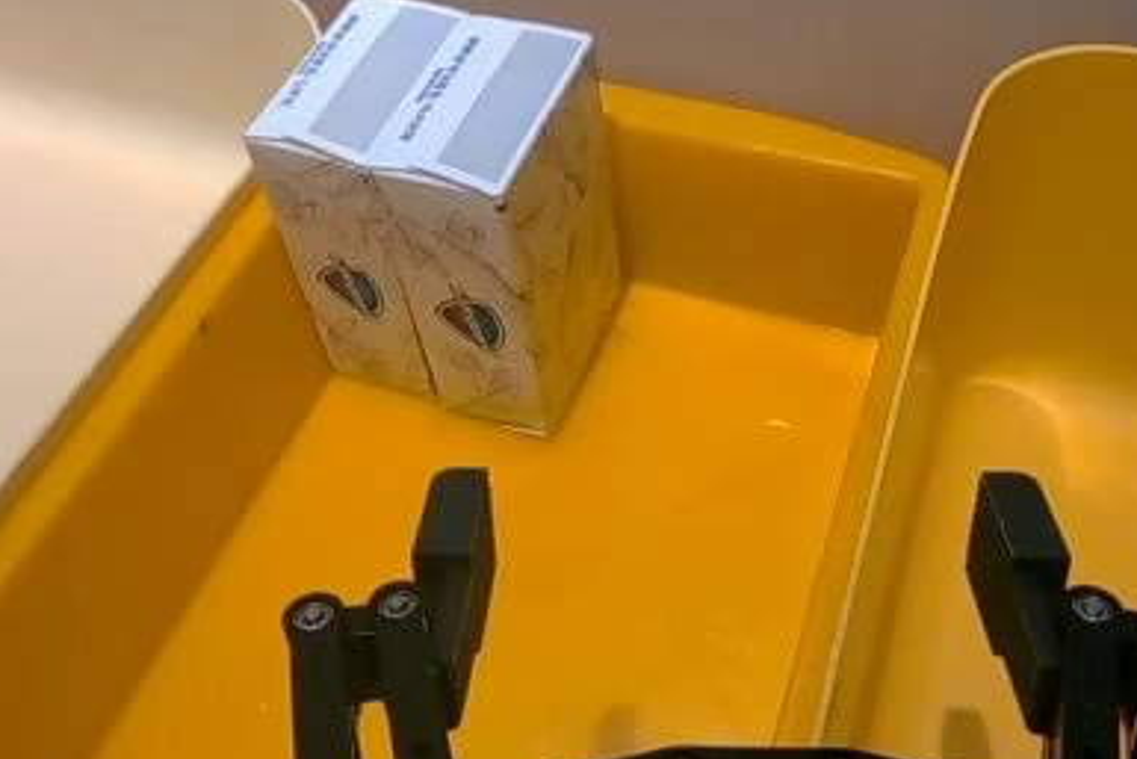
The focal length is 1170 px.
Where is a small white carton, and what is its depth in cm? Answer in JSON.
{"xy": [432, 146], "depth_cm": 27.0}
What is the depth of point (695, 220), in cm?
34.5
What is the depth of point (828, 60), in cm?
30.9
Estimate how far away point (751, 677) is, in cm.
29.0
